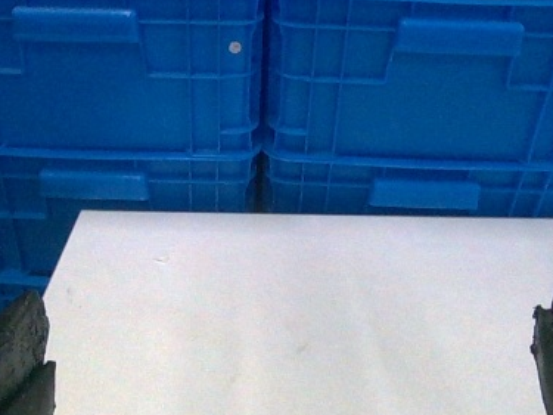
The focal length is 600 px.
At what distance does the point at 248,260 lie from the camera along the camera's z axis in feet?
1.714

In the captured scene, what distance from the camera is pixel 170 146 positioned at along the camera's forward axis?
557mm

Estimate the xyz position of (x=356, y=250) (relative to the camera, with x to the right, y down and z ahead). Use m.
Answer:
(0.070, 0.038, 0.542)

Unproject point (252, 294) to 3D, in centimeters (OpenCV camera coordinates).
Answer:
(-2.0, 7.0, 48.9)

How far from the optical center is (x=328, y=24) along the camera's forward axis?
501 millimetres

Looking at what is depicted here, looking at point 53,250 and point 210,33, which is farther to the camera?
point 53,250

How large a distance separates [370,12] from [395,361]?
279 millimetres

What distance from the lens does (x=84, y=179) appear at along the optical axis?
0.558 meters

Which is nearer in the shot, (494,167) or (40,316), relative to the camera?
(40,316)

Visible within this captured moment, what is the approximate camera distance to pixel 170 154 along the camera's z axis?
0.559 metres

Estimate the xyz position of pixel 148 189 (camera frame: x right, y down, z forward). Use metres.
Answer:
(-0.125, -0.017, 0.575)

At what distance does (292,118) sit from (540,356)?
46.3 centimetres

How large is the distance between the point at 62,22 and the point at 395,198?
0.341 metres

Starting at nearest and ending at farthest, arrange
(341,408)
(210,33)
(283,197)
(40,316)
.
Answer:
1. (40,316)
2. (341,408)
3. (210,33)
4. (283,197)

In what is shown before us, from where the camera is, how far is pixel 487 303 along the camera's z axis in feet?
1.624

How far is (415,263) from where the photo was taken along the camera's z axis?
530 millimetres

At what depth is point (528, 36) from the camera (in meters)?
0.510

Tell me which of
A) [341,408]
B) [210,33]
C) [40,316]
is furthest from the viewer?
[210,33]

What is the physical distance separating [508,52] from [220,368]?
34.7 cm

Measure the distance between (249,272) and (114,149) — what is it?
17.6 centimetres

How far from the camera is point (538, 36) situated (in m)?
0.511

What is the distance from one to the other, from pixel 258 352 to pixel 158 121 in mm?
232
